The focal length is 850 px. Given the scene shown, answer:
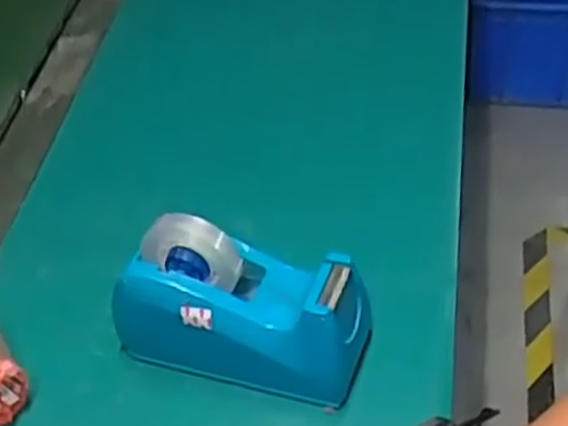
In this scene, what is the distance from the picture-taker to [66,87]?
2.194 ft

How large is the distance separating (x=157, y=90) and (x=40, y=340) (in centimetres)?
38.1

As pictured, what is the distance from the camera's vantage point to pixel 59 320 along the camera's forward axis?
0.528 meters

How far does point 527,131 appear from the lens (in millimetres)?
1703

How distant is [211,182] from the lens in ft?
5.235

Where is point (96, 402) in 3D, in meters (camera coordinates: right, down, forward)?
(-0.107, 0.109, 0.480)

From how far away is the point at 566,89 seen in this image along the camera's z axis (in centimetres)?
167.9

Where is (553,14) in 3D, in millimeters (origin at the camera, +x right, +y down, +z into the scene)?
(505, -364, 1626)

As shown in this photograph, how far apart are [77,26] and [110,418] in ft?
1.236

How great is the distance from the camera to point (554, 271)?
1.489m

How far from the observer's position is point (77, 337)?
20.36 inches

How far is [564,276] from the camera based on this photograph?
148.3cm

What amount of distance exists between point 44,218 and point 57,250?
0.028 meters

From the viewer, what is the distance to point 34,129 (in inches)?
25.45

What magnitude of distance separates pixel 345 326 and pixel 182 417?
0.345ft

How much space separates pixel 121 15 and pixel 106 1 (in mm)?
20

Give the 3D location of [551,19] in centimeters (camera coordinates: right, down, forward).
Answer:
(50.2, -35.5, 162.9)
